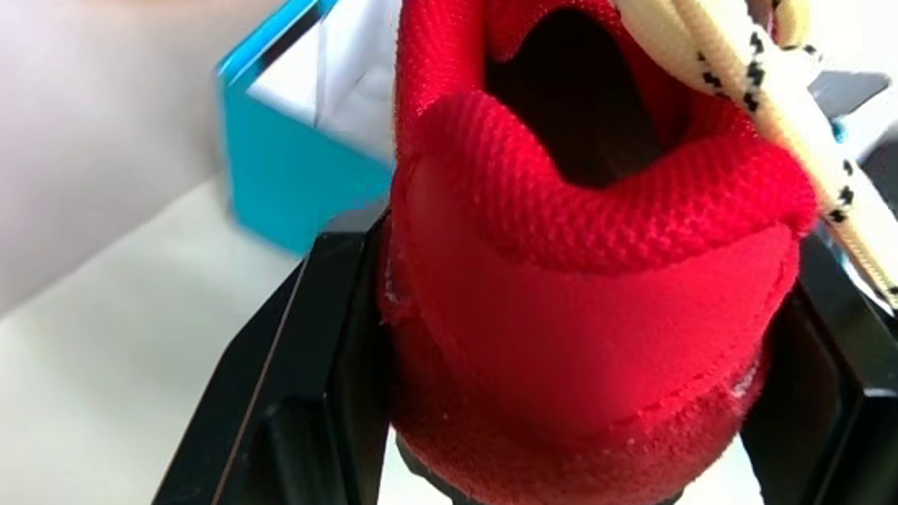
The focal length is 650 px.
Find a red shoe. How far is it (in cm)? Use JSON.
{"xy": [596, 227], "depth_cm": 5.3}
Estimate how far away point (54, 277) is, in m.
0.243
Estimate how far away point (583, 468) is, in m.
0.063
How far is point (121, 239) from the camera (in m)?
0.258
